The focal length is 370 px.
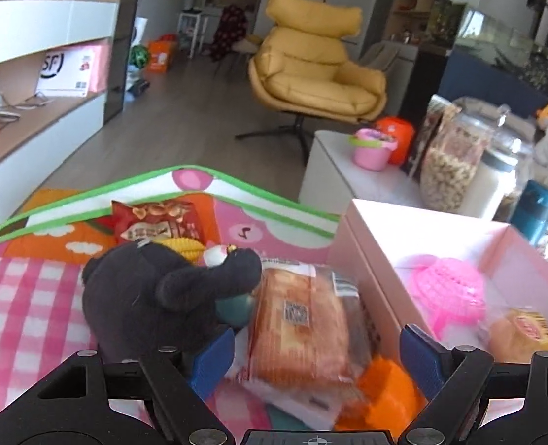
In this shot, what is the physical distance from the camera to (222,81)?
3.65 meters

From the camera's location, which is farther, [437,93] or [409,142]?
[437,93]

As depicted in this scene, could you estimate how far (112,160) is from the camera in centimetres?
160.9

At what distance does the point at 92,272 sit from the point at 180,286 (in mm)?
60

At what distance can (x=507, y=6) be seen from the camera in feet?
7.94

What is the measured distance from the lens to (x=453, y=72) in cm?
189.6

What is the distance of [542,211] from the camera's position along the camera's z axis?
429 millimetres

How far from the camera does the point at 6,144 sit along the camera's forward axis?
1023 millimetres

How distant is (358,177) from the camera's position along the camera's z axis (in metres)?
0.90

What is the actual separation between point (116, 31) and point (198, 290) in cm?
218.4

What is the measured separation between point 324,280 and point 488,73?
2.35 m

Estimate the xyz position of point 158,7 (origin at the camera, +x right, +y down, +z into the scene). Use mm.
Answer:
(-1347, -2399, 3494)

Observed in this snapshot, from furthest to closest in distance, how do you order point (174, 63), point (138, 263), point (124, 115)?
1. point (174, 63)
2. point (124, 115)
3. point (138, 263)

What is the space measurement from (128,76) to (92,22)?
97.3 centimetres

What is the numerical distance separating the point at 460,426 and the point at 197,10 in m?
5.93

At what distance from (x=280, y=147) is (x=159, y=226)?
193.1cm

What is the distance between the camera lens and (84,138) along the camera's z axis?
1.71 meters

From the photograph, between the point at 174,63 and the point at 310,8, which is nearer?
the point at 310,8

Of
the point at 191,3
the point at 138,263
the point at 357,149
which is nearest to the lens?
the point at 138,263

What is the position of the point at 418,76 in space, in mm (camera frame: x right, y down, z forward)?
(944, -1000, 2208)

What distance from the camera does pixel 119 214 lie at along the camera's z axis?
29.6cm

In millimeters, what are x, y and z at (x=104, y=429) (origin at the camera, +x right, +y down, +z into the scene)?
(-34, 39, 58)

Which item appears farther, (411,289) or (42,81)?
(42,81)
